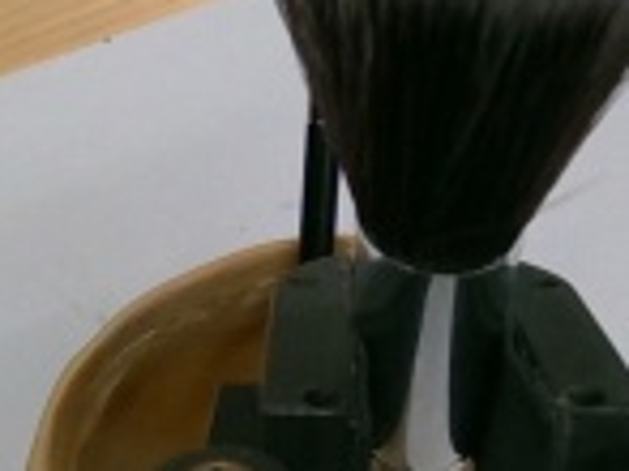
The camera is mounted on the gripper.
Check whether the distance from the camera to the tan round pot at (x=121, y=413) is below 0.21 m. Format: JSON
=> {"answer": true}
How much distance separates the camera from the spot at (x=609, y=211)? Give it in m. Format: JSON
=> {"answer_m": 0.266}
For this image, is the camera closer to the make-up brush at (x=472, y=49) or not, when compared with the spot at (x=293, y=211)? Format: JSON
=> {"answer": true}
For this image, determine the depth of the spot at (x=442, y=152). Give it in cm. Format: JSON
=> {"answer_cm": 7.1}
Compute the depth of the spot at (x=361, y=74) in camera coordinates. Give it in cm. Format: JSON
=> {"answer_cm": 6.9}
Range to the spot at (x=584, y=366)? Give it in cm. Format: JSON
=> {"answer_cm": 8.2}
